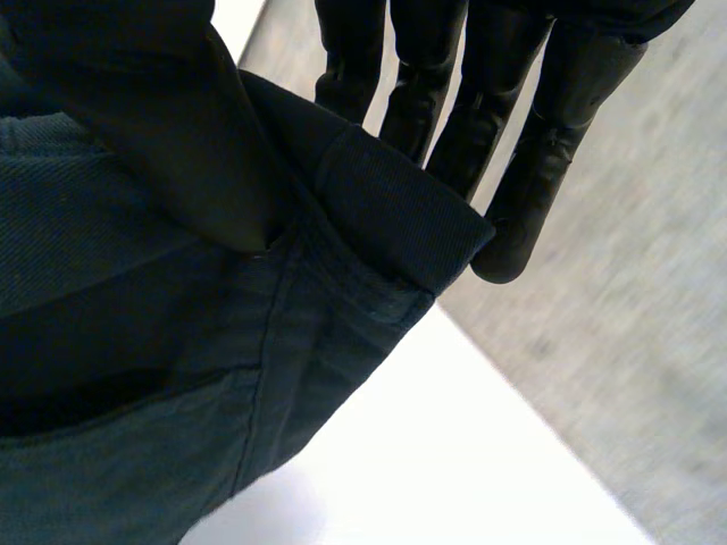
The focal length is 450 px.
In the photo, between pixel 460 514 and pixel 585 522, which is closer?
pixel 460 514

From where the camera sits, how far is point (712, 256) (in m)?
0.478

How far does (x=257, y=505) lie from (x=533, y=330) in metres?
0.425

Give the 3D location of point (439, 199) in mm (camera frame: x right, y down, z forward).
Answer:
(17, -15, 97)

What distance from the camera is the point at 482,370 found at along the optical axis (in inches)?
25.23

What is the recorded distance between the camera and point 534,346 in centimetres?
59.5

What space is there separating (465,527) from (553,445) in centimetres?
24.1

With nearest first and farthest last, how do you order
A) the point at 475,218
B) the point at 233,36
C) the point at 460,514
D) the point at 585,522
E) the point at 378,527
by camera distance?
the point at 475,218, the point at 378,527, the point at 460,514, the point at 585,522, the point at 233,36

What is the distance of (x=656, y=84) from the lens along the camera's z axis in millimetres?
500

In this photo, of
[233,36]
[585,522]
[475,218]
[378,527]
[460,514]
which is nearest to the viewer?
[475,218]

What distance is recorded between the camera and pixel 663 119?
49.8 centimetres

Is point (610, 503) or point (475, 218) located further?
point (610, 503)

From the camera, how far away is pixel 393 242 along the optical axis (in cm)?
9.8

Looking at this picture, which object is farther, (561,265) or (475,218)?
(561,265)

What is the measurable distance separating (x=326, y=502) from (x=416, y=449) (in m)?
0.132

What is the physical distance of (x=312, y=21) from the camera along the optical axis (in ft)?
2.627

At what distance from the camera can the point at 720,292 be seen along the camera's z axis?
1.558ft

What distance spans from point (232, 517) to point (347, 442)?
5.05 inches

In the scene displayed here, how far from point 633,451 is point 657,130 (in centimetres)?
37.8

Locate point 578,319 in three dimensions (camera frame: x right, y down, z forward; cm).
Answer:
(27.6, 6.4, 56.1)

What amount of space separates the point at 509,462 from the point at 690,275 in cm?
29.2

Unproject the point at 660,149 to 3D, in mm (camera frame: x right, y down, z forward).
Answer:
(340, -135, 501)

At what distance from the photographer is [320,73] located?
79.7cm
